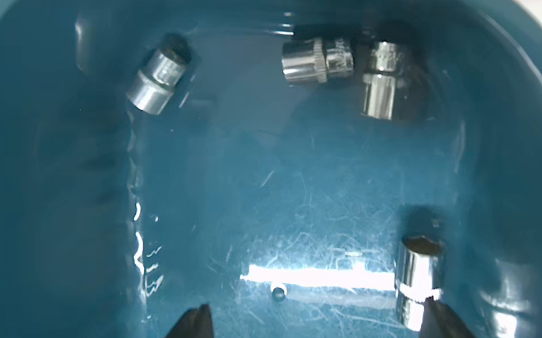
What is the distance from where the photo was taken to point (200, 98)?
16.4cm

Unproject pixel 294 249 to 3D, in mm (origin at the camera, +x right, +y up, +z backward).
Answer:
(11, -31, -171)

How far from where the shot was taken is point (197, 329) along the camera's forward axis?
0.302 feet

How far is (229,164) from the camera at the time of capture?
0.169 m

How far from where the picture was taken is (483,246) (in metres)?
0.137

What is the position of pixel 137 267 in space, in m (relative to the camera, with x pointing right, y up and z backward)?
(-0.059, -0.040, -0.191)

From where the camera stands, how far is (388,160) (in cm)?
15.0

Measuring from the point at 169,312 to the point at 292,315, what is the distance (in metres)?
0.058

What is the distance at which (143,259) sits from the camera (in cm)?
19.0

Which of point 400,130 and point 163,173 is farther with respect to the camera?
point 163,173

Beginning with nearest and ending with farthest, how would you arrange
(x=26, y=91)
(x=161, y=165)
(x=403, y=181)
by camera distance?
(x=26, y=91) → (x=403, y=181) → (x=161, y=165)

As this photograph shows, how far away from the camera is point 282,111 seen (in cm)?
15.7

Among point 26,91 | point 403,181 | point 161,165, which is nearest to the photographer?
point 26,91

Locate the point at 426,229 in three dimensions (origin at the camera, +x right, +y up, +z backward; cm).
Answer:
(6.2, -2.2, -15.4)

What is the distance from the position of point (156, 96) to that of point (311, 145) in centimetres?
6.4

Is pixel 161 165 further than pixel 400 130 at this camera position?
Yes

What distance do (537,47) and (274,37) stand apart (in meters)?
0.096

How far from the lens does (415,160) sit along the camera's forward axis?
14.7 cm

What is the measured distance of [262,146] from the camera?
0.163 metres

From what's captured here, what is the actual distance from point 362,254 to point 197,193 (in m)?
0.074

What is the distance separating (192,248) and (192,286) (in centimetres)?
1.7

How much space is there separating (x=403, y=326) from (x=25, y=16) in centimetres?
16.7
